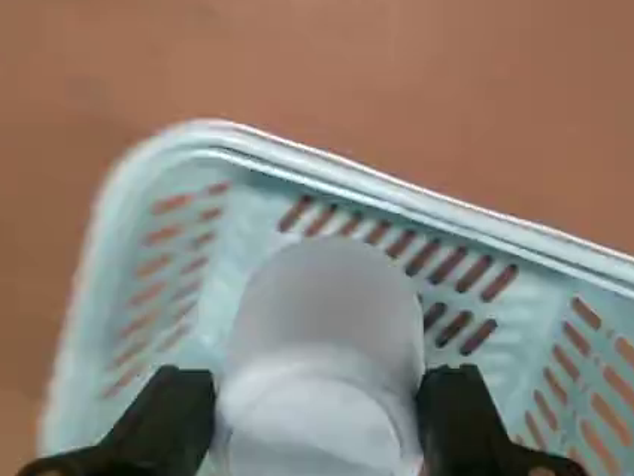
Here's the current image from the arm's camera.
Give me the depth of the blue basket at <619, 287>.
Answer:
The blue basket at <619, 287> appears at a camera distance of 0.223 m.
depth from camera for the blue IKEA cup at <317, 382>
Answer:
In this image, the depth of the blue IKEA cup at <317, 382> is roughly 0.129 m.
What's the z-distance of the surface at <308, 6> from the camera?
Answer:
From the look of it, the surface at <308, 6> is 0.364 m from the camera.
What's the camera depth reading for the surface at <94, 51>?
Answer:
The range from the camera to the surface at <94, 51> is 0.387 m.
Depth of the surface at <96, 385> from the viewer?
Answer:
Measured from the camera, the surface at <96, 385> is 0.278 m away.
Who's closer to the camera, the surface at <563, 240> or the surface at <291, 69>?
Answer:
Of the surface at <563, 240> and the surface at <291, 69>, the one in front from the camera's view is the surface at <563, 240>.
